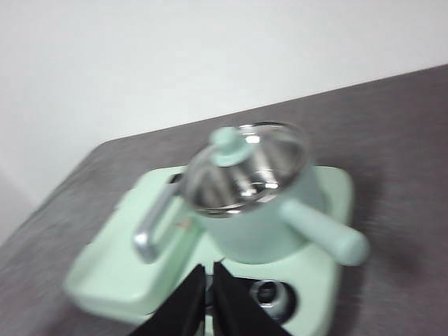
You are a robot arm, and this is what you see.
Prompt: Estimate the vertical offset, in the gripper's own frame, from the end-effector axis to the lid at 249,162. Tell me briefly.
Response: Move the gripper 1.8 inches down.

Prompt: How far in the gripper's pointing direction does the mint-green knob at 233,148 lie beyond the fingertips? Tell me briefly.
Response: Something like 10.9 inches.

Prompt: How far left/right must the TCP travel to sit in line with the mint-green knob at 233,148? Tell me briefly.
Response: Roughly 1.1 inches right.

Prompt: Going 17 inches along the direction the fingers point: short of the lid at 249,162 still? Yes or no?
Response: No.

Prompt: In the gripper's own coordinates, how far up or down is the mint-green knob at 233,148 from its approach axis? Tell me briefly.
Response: You'd move 1.1 inches down.

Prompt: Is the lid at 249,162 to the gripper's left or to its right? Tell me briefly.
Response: Confirmed: right.

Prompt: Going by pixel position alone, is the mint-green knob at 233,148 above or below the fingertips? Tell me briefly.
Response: The mint-green knob at 233,148 appears above the fingertips in the image.

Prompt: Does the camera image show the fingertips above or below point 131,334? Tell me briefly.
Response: In the camera image, the fingertips are above point 131,334.

